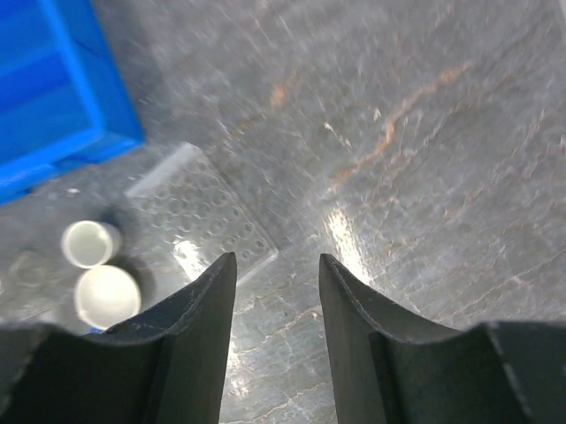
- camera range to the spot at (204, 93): 13 inches
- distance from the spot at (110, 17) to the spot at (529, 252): 19 inches
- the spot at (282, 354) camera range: 14 inches
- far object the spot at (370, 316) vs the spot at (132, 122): the spot at (132, 122)
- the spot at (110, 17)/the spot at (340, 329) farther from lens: the spot at (110, 17)
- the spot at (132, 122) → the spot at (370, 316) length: 12 inches
